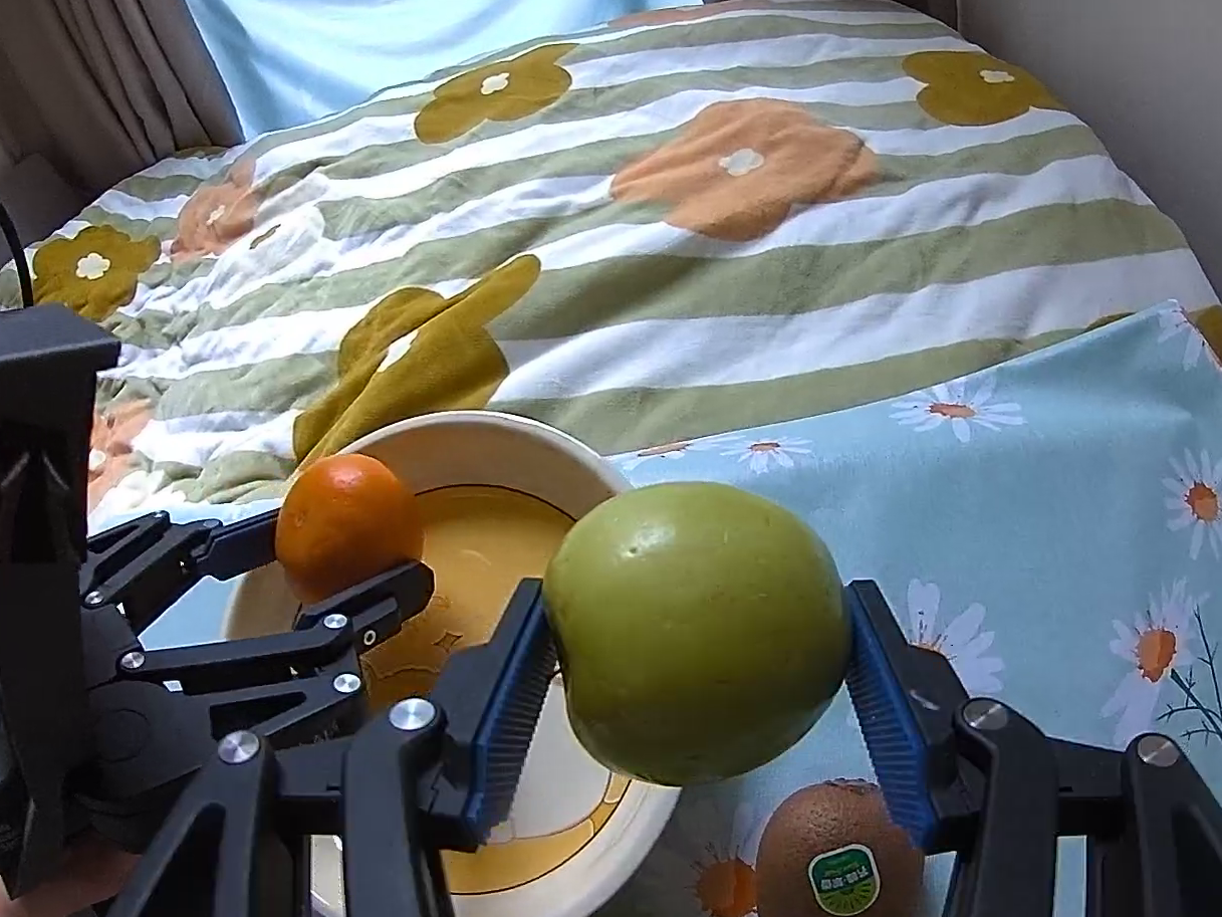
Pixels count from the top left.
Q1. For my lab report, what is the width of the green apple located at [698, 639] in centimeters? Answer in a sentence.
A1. The estimated width of the green apple located at [698, 639] is 5 cm.

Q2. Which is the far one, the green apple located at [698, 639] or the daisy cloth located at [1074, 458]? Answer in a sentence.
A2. Depth comparison of the green apple located at [698, 639] and the daisy cloth located at [1074, 458]: the farther is the daisy cloth.

